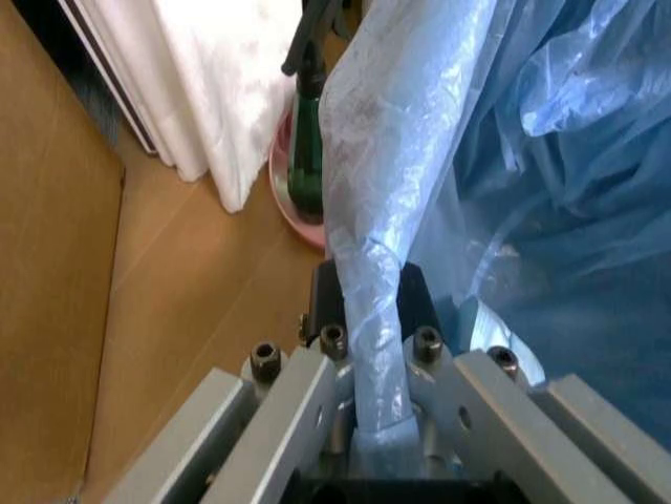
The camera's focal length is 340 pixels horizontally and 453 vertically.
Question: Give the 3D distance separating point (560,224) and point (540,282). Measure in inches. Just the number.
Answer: 1.4

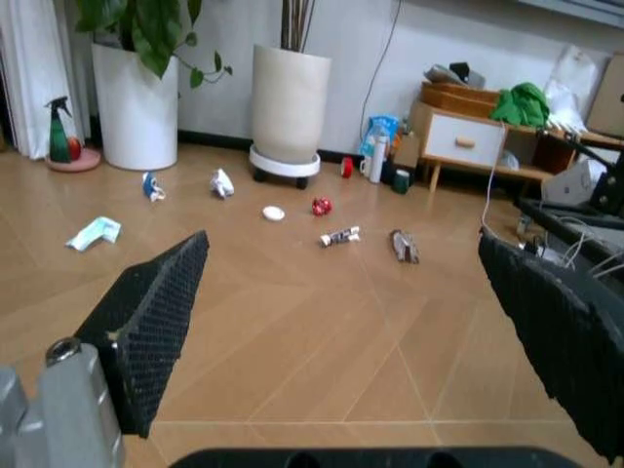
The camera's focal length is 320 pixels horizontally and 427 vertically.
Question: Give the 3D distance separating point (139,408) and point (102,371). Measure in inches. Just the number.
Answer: 0.5

